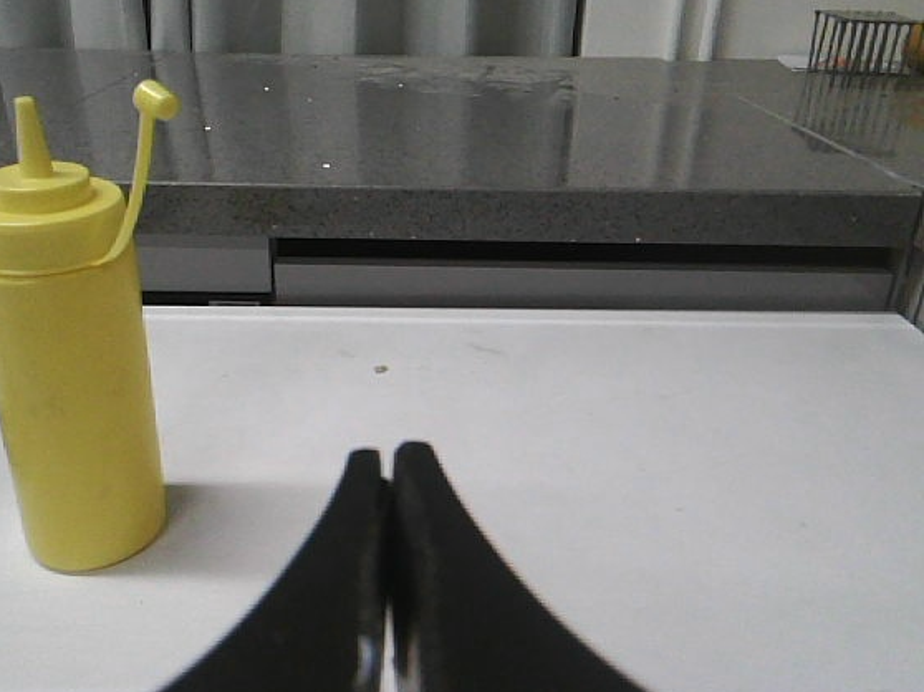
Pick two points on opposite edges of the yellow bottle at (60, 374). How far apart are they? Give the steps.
Real size ≈ 17.6 cm
Edge pixels: (54, 568), (67, 163)
Size in the image = sqrt((67 - 54)^2 + (568 - 163)^2) = 405 px
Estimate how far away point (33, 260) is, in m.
0.30
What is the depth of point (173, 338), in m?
0.56
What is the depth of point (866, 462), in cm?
44.4
